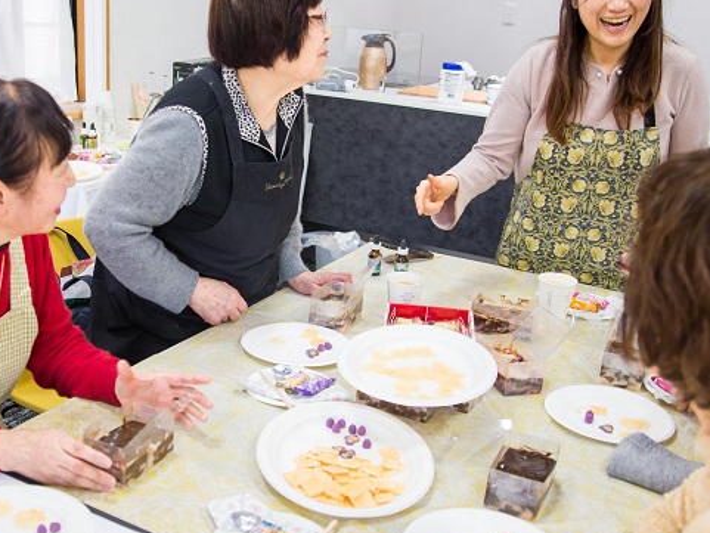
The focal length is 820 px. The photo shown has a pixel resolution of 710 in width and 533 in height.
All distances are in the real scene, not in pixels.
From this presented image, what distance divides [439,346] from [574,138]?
2.98ft

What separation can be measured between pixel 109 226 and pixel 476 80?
3923 mm

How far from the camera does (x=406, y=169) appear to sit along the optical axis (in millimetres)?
4783

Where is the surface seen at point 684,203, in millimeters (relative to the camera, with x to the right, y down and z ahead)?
(333, -64, 849)

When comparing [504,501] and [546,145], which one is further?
[546,145]

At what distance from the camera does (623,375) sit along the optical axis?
1737mm

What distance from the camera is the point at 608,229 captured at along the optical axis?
7.67ft

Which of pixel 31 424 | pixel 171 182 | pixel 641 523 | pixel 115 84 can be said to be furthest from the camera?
pixel 115 84

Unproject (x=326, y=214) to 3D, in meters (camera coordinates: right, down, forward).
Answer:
(-0.18, -0.32, 5.13)

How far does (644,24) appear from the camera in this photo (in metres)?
2.28

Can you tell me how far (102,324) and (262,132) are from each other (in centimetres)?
63

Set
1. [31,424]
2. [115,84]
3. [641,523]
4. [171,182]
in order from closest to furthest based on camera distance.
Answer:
[641,523]
[31,424]
[171,182]
[115,84]

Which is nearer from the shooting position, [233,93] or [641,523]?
[641,523]

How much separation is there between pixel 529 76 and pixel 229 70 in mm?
943

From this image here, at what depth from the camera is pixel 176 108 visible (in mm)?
1750

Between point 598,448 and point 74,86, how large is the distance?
3473mm

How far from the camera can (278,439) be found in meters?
1.39

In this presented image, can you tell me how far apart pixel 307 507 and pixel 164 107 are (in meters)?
0.95

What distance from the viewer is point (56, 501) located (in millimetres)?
1172

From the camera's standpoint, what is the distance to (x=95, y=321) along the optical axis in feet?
6.72

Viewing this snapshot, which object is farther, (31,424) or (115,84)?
(115,84)

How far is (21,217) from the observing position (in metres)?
1.39

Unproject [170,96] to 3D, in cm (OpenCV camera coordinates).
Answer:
(-41, -37, 179)
